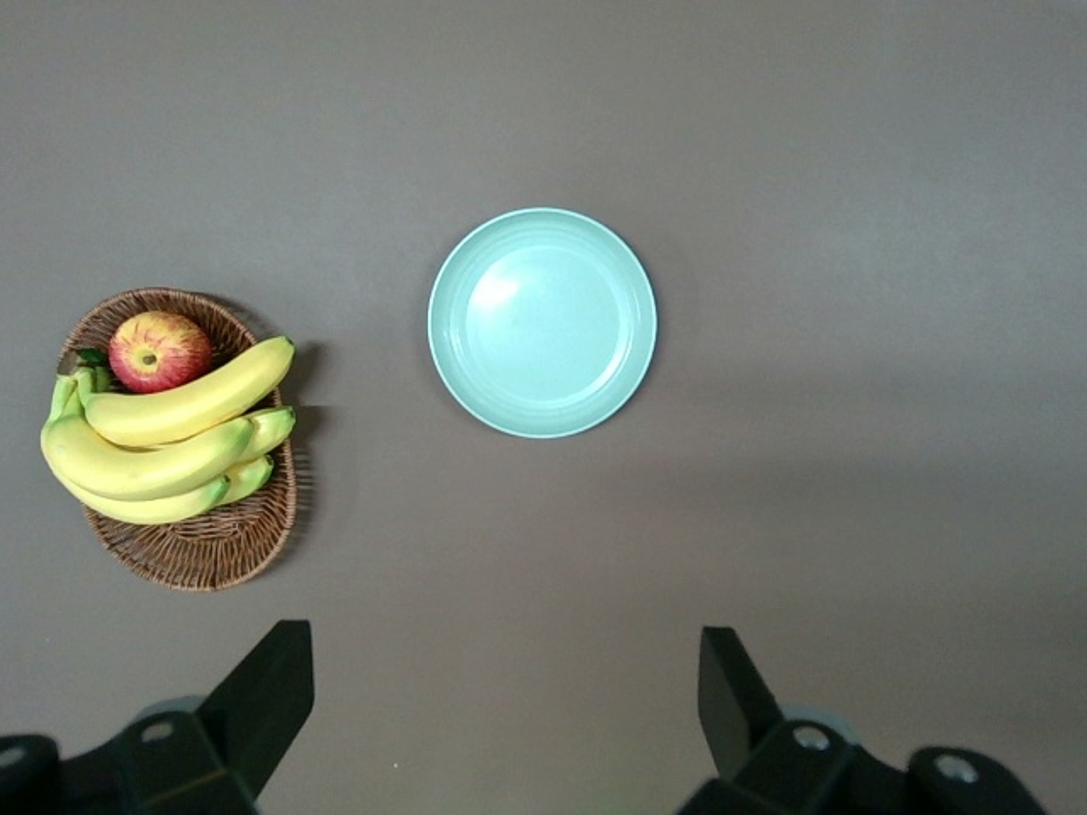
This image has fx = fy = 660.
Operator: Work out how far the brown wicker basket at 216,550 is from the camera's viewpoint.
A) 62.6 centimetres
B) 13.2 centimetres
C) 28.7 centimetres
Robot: A
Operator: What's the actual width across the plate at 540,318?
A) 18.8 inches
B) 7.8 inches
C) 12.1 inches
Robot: B
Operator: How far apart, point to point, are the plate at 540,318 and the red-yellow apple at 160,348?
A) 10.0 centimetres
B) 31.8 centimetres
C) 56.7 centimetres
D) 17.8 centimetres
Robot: B
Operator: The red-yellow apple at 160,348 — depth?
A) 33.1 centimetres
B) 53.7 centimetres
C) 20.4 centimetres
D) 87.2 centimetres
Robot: B
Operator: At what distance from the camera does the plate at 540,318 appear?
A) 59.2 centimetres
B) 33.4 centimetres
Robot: A
